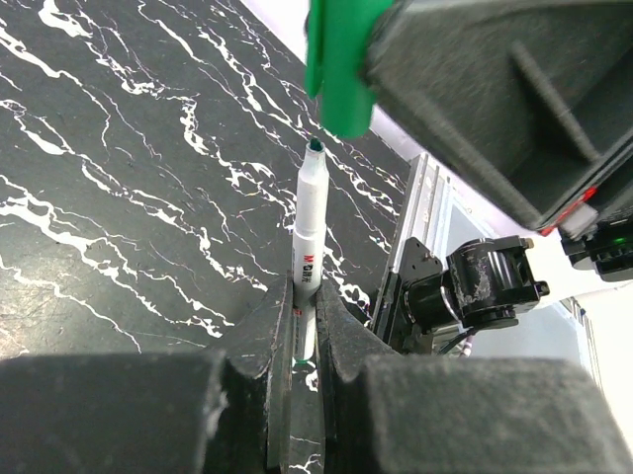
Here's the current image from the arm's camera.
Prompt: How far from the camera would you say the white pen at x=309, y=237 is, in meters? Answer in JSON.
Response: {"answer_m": 0.117}

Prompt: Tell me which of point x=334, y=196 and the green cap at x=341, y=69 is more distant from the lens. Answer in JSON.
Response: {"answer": "point x=334, y=196"}

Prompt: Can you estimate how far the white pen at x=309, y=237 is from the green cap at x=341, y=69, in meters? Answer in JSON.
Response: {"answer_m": 0.056}

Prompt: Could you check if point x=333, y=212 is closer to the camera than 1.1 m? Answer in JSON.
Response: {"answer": true}

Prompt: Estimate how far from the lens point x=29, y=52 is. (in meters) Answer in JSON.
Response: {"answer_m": 0.307}

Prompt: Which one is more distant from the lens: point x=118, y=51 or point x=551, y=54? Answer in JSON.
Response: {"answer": "point x=118, y=51"}

